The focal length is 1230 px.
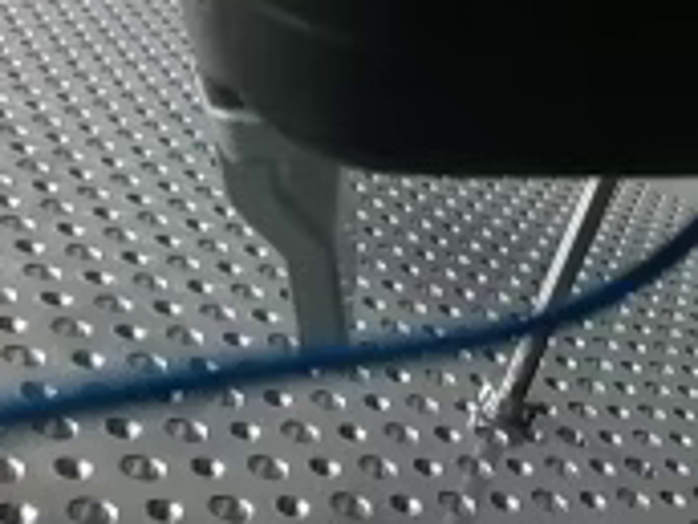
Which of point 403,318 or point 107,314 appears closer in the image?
point 107,314

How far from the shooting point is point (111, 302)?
1.047ft

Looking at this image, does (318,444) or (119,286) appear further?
(119,286)

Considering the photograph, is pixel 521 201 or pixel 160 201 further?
pixel 521 201

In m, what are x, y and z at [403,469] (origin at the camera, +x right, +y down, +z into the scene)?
(0.013, 0.048, 0.287)

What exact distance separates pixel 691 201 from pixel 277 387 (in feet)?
1.290

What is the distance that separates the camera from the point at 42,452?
0.817ft

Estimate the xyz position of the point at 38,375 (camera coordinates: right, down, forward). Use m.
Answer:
(-0.067, 0.025, 0.275)

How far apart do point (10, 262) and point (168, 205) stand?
8.0 centimetres

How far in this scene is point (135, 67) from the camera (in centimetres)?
52.1

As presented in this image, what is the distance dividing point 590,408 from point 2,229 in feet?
0.557

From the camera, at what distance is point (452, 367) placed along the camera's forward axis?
1.137 ft

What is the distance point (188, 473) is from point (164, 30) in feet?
1.219

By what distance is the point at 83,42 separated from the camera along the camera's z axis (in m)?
0.528

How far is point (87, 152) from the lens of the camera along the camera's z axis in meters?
0.409

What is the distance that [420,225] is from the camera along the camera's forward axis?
1.499ft

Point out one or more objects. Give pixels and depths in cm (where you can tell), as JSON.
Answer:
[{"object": "blue cable", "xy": [204, 371]}, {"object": "thin post", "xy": [574, 249], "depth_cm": 31.5}]

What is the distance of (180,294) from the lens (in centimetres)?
33.5
